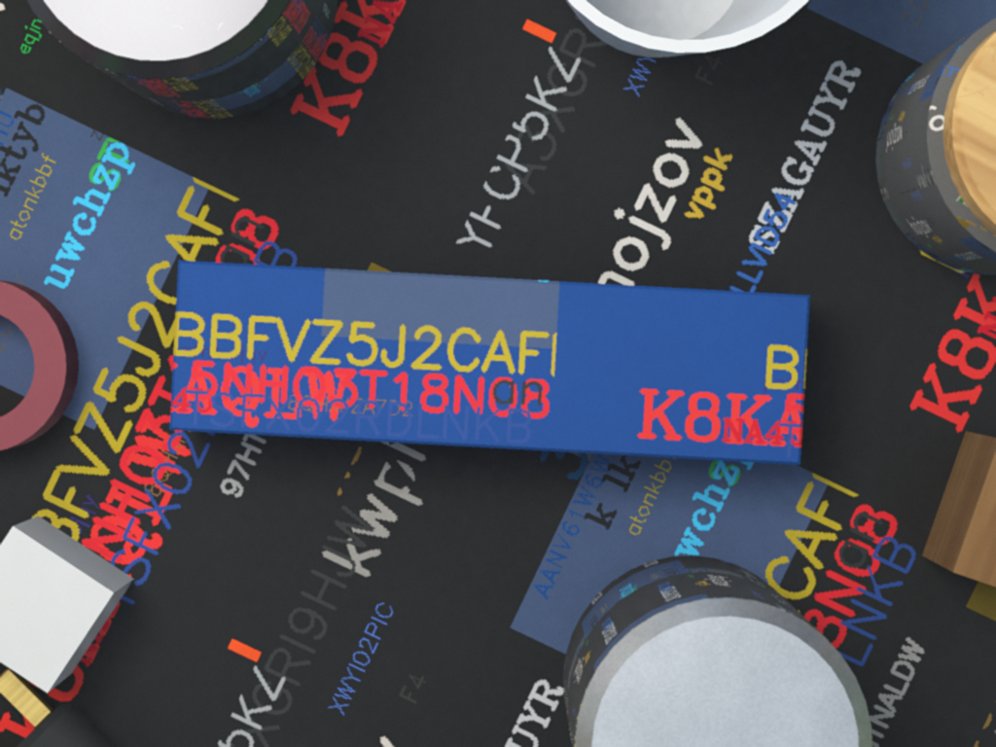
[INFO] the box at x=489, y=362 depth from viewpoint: 60.8 cm
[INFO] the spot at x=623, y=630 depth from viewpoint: 55.1 cm
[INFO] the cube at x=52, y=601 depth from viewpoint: 61.5 cm
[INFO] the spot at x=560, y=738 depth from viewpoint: 65.0 cm
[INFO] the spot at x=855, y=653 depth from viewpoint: 64.9 cm
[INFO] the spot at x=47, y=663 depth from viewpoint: 61.5 cm
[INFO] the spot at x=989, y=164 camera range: 54.4 cm
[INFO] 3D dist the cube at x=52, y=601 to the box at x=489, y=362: 14.1 cm
